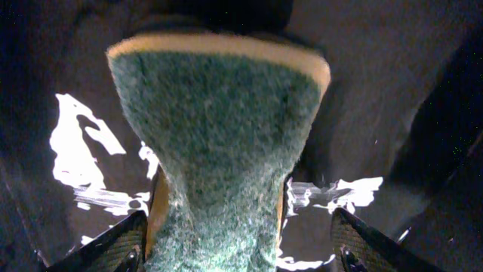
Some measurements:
### The green-and-yellow sponge seen at (219, 128), left or right of the fingertips, and how much? No need to be exact. Tell me briefly.
Something like 4 mm to the left.

### For the gripper to line up with the green-and-yellow sponge seen at (219, 128), what vertical move in the tool frame is needed? No need to be exact. Answer in a sentence.
Shift 48 mm up to line up.

